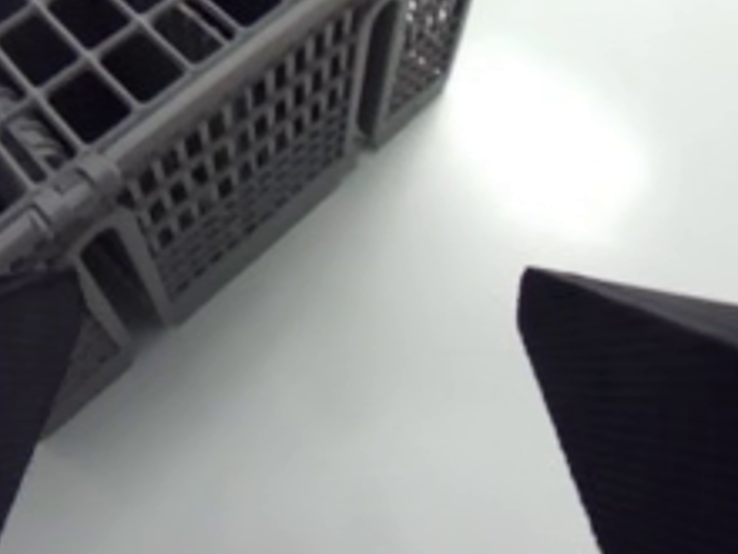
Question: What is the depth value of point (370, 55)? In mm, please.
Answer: 224mm, roughly.

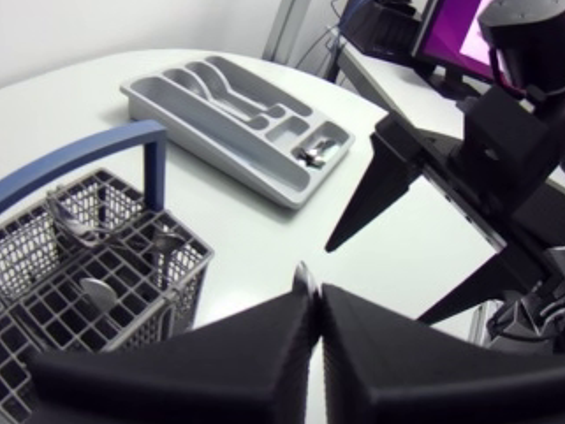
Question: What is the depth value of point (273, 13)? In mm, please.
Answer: 1311mm, roughly.

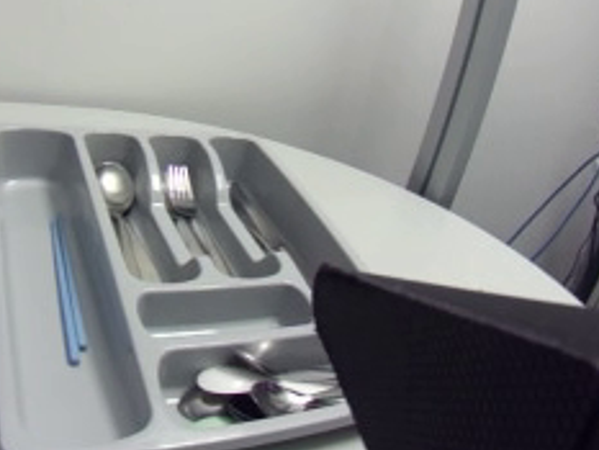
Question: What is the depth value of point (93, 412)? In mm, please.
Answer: 327mm, roughly.

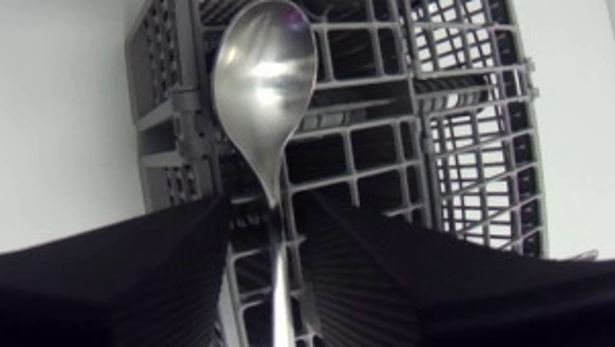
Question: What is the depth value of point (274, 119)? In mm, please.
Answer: 114mm, roughly.

